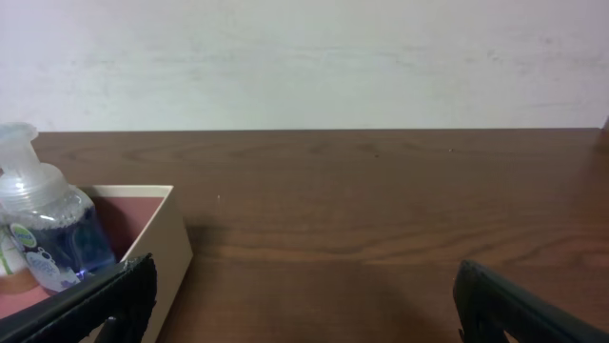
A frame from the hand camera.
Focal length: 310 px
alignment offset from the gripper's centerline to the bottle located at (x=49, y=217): 0.193 m left, 0.059 m down
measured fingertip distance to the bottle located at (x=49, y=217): 0.237 m
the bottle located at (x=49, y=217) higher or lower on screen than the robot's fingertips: higher
